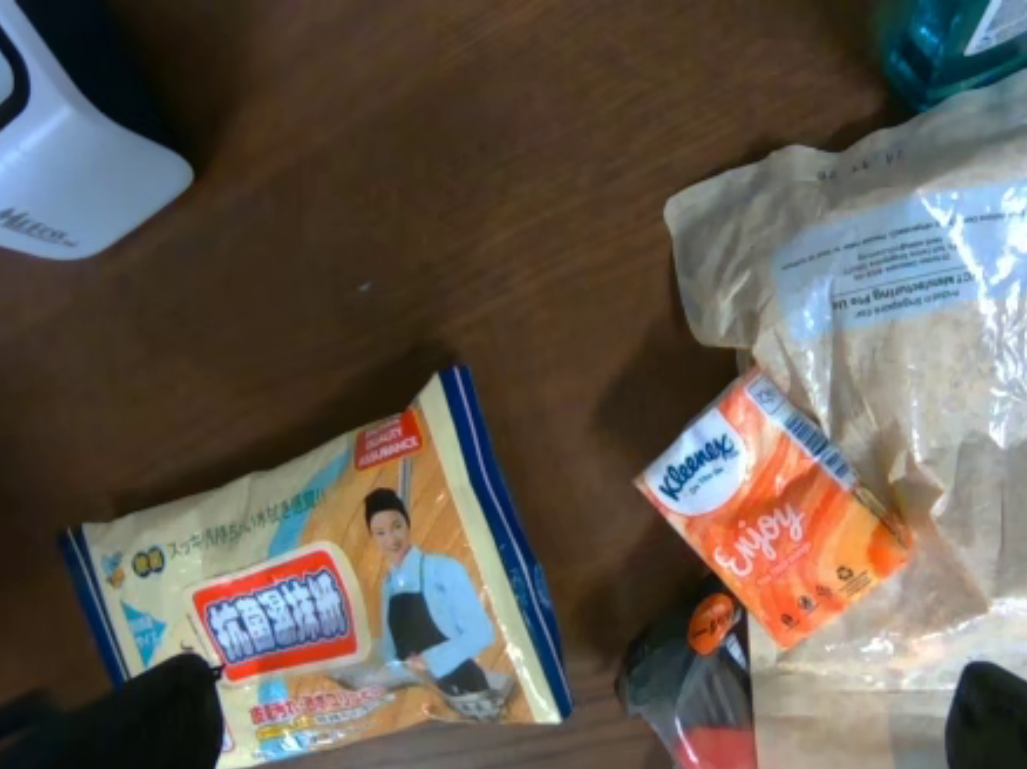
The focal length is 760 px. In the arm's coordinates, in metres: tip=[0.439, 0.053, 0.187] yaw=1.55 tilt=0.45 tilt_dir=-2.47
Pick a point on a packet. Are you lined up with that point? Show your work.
Packet: at (341, 575)
Where the gripper would land: (726, 492)
Error right in the image ~ -0.147 m
Error up in the image ~ -0.043 m
Image right, in the arm's axes = (cos(yaw), sin(yaw)) = (cos(1.55), sin(1.55)) = (0.021, 1.000)
Image up, in the arm's axes = (-sin(yaw), cos(yaw)) = (-1.000, 0.021)
Move = error right * image right + error up * image up = -0.147 * (0.021, 1.000) + (-0.043) * (-1.000, 0.021) = (0.040, -0.148) m
Goal = tip + move = (0.439, 0.053) + (0.040, -0.148) = (0.479, -0.095) m
Length of the move = sqrt(0.040**2 + (-0.148)**2) = 0.153 m
Lined up (within 0.02 m)? 0.153 >= 0.02, so no
